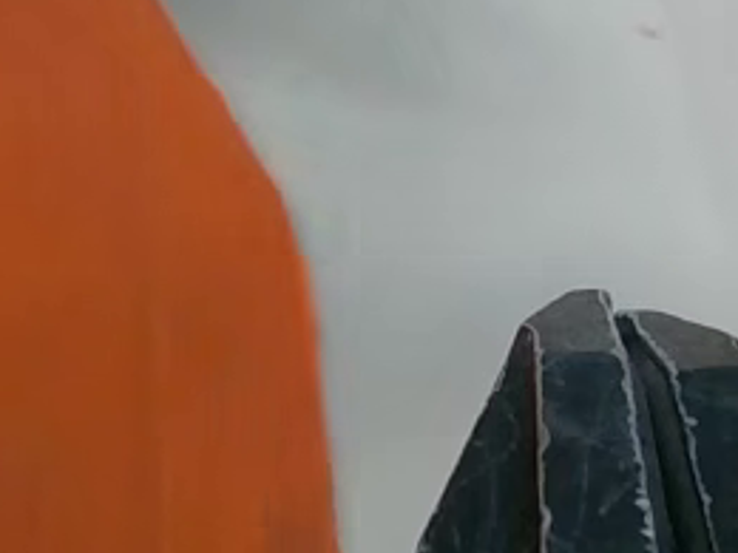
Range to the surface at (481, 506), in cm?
6.8 cm

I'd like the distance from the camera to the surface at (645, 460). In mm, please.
67 mm

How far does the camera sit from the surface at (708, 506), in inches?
2.5 in

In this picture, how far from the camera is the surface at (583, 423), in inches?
2.7 in

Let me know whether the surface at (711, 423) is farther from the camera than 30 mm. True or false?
true

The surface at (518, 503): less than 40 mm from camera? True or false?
false

